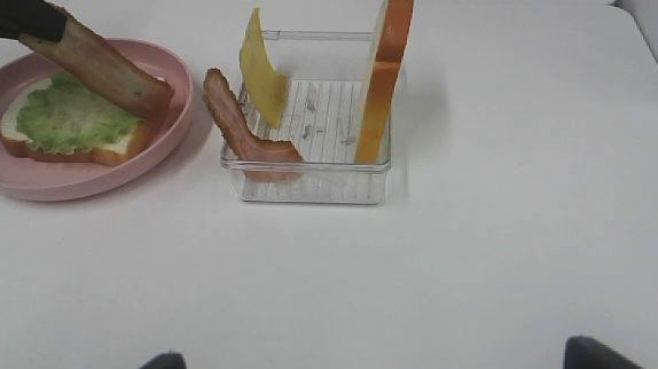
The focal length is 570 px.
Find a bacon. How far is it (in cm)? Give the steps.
Pixel: (83, 53)
Edges: (85, 84), (111, 46)
Span in the image = sqrt((111 - 85)^2 + (84 - 46)^2) = 46 px
Real span ≈ 3.8 cm
Distance = focal length * real span / span in the image = 570 * 3.8 / 46 = 47.1 cm
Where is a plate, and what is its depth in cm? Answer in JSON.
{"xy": [26, 179], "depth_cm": 48.7}
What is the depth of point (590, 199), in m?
0.477
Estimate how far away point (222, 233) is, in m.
0.457
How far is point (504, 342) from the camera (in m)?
0.393
